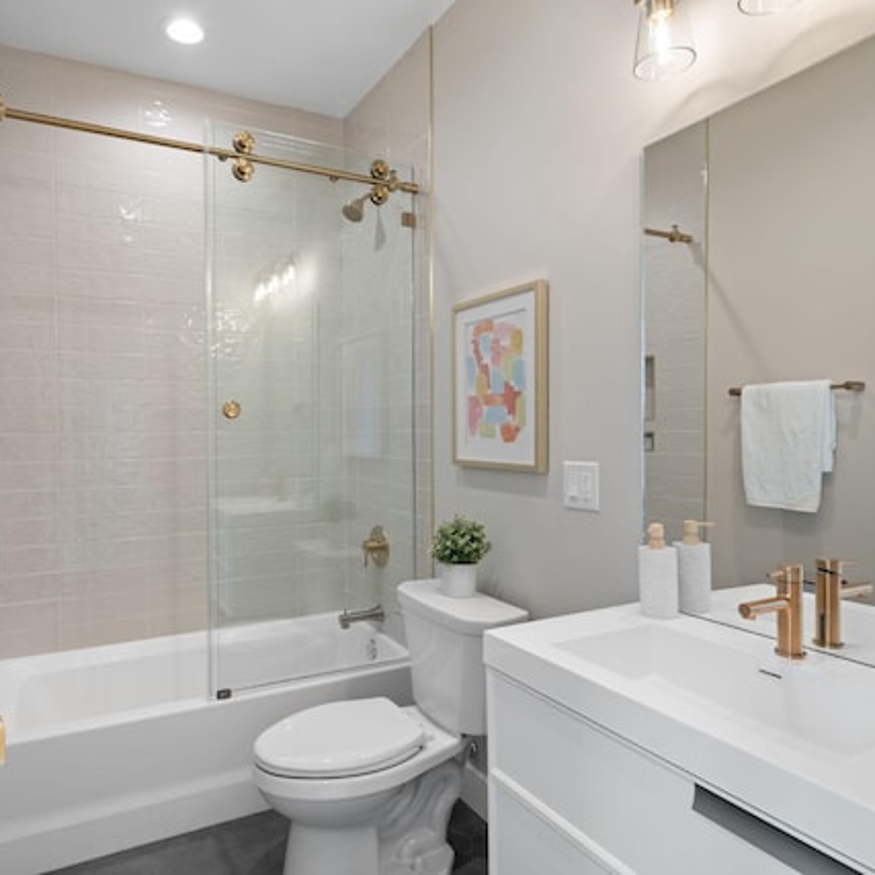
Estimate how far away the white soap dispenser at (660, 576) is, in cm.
139.5
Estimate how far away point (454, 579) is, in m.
1.938
